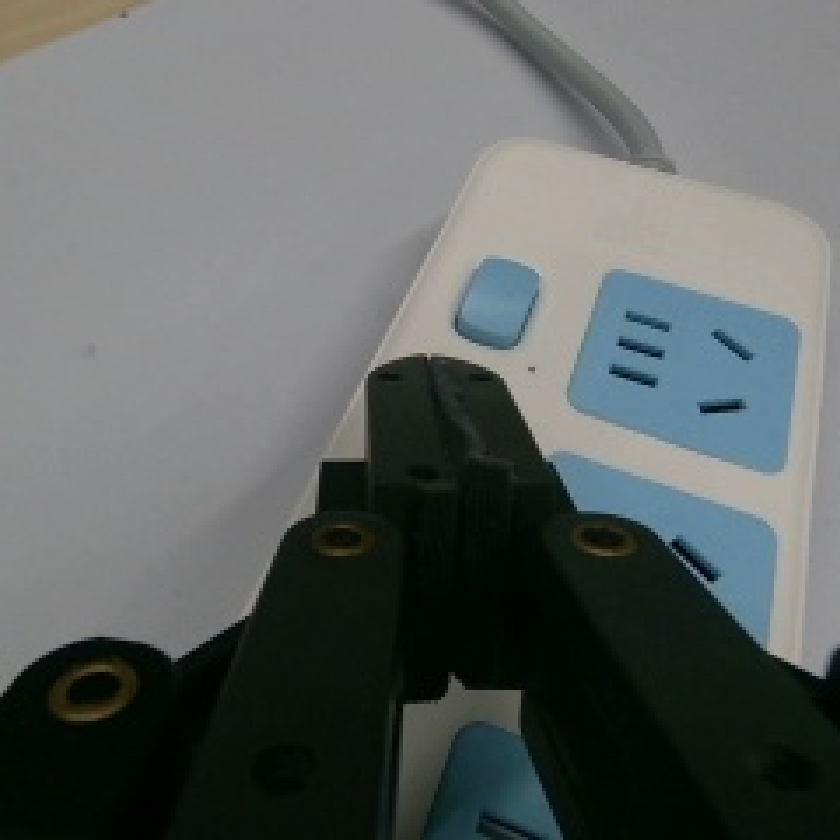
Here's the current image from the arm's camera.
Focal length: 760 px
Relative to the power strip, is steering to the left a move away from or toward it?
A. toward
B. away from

B

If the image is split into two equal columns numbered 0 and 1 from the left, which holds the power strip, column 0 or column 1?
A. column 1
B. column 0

A

